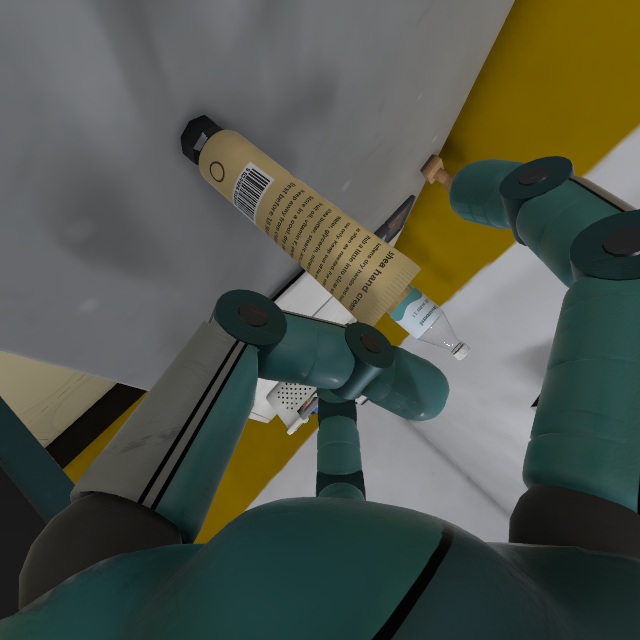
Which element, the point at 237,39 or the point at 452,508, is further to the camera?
the point at 452,508

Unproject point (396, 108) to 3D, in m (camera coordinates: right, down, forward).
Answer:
(0.066, -0.182, 0.312)

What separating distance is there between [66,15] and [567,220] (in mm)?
140

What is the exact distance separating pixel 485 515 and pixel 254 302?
2249 millimetres

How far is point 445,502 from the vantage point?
1.898 m

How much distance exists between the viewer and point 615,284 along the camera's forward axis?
2.45 inches

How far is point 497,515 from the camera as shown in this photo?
189.1 centimetres

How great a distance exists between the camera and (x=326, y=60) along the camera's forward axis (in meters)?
0.198

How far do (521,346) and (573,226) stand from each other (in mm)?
793

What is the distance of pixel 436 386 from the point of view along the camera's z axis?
0.104 m

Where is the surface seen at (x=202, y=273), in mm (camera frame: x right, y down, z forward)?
(-82, -32, 252)

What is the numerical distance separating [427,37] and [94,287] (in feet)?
0.936

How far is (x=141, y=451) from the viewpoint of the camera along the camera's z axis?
0.182 ft

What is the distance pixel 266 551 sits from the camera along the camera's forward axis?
29 mm

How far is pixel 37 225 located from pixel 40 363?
1621 millimetres

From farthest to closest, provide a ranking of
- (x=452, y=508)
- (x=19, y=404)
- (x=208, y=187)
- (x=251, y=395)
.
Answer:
(x=452, y=508)
(x=19, y=404)
(x=208, y=187)
(x=251, y=395)

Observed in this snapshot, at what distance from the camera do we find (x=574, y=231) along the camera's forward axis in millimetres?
75

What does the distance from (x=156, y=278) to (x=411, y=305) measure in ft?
1.873

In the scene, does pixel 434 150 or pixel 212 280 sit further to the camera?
pixel 434 150

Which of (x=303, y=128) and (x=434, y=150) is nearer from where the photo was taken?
(x=303, y=128)

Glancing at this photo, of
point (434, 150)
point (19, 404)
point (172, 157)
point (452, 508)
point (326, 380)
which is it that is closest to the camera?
point (326, 380)

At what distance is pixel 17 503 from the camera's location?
1.830 ft

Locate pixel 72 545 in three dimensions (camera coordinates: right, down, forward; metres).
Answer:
(-0.031, 0.028, 0.045)
